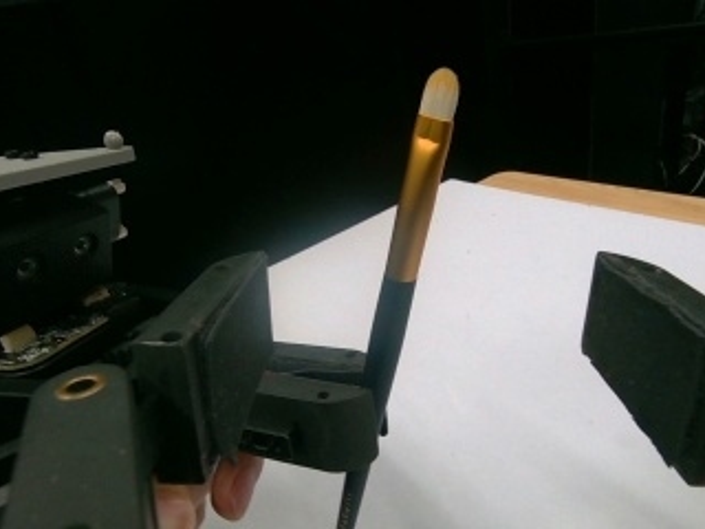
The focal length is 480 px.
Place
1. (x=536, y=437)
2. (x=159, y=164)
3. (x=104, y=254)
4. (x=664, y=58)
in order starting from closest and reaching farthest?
1. (x=104, y=254)
2. (x=536, y=437)
3. (x=159, y=164)
4. (x=664, y=58)

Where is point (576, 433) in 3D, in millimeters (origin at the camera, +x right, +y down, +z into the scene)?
(116, 88, 240)

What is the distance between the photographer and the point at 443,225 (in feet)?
1.645

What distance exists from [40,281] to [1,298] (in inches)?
0.52

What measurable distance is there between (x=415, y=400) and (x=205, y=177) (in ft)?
2.732

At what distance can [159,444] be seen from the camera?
0.068 metres

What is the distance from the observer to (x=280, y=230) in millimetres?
1153

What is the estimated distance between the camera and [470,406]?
27.5 cm

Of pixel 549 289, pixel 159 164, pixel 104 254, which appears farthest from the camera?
pixel 159 164

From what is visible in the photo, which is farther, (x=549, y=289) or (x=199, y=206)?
(x=199, y=206)

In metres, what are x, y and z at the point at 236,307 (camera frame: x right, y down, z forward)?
(-0.019, 0.007, 0.081)

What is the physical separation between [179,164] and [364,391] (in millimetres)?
942

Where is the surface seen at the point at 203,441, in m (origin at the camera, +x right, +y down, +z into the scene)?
(-0.021, 0.026, 0.071)

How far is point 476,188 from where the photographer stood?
57.0 centimetres

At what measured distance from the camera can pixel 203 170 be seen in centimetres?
100.1

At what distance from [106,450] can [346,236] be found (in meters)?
0.489

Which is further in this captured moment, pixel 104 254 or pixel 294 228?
pixel 294 228

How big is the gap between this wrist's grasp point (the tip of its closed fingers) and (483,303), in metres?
0.266

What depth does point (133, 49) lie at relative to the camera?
2.863 feet

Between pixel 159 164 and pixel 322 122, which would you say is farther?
pixel 322 122

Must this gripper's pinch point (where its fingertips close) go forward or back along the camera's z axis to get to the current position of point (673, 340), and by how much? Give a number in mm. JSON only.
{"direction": "back", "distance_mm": 40}

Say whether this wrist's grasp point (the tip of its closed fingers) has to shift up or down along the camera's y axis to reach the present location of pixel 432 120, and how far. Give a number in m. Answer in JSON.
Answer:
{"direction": "up", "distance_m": 0.035}

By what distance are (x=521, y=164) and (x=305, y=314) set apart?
1353mm

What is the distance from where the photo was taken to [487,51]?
1.388 metres

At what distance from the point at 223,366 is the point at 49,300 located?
0.117 meters

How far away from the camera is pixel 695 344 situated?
67 mm

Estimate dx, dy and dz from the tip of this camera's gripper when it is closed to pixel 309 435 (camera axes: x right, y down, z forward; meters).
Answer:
(-0.028, 0.036, 0.009)
